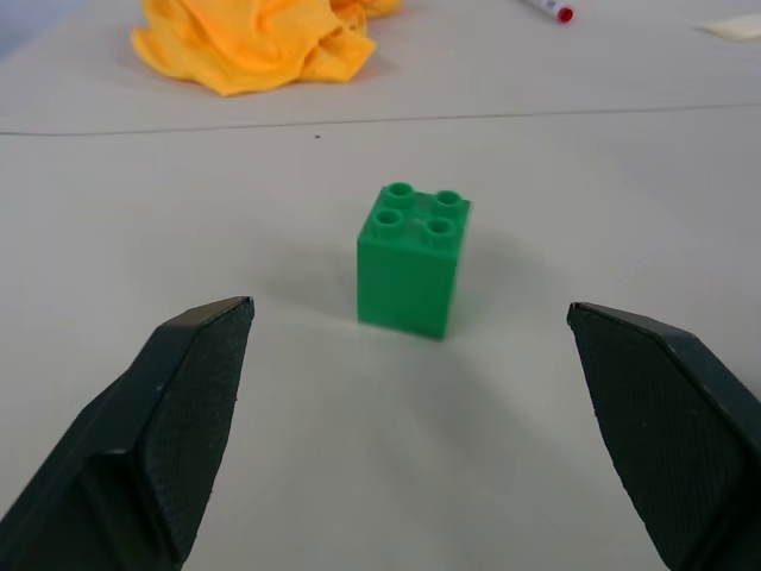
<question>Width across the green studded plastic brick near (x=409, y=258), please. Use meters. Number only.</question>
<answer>0.033</answer>
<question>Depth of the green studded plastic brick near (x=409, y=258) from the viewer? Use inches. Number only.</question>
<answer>5.9</answer>
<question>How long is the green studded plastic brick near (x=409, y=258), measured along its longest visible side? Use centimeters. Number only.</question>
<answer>4.9</answer>
